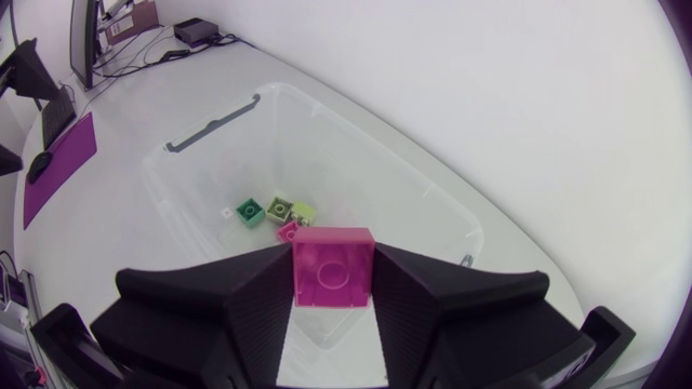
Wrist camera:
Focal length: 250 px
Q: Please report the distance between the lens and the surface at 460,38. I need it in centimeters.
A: 32.4 cm
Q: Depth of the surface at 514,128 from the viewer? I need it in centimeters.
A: 34.5 cm
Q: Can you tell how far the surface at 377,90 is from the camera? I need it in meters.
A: 0.510 m
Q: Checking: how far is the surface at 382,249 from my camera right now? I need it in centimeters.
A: 8.6 cm
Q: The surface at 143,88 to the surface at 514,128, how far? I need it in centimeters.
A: 91.8 cm
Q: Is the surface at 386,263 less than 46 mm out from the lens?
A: no
